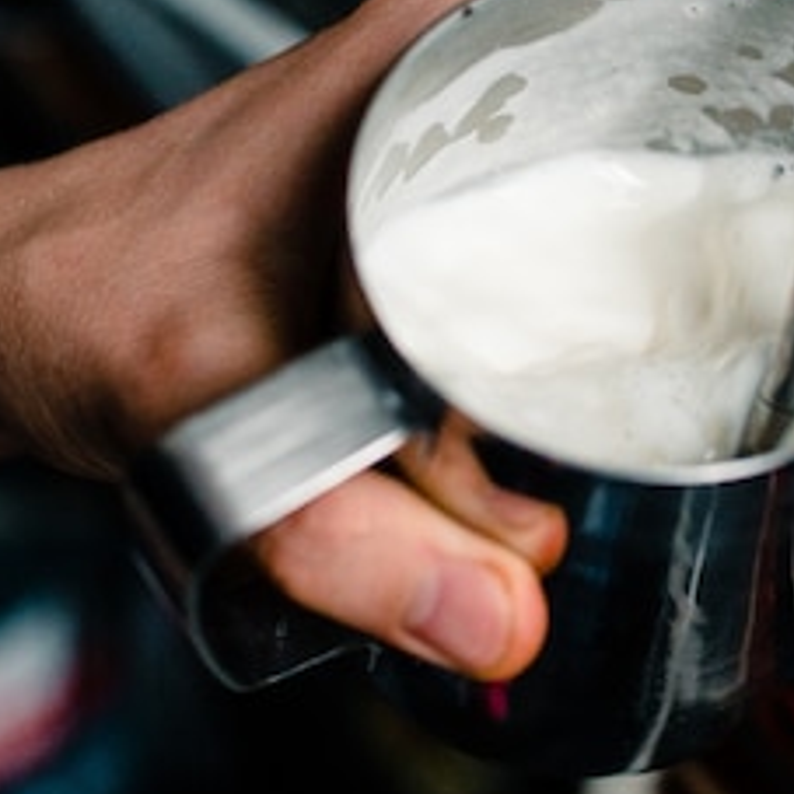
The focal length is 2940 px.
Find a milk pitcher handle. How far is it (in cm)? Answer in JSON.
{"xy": [253, 494], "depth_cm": 37.5}
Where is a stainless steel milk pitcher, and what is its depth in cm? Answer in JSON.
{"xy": [638, 529], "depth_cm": 38.5}
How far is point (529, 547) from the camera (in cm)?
39.1
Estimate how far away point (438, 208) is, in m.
0.436
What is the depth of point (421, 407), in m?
0.381
